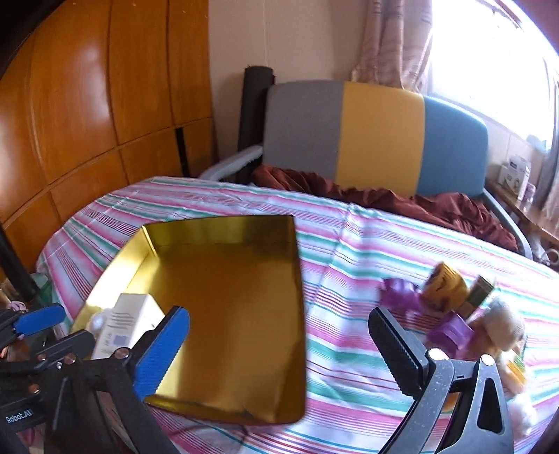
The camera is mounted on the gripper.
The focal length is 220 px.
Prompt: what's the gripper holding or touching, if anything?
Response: nothing that i can see

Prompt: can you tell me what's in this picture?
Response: a striped bed with an open bin holding a white box-like item, a pile of small colorful things on the right, and black gripper fingers with blue pads in front.

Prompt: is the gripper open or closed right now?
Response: wide open

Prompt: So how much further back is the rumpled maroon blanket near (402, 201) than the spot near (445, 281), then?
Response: 221 millimeters

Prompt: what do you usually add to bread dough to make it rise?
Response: yeast

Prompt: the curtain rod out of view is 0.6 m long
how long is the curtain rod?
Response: 0.6 m

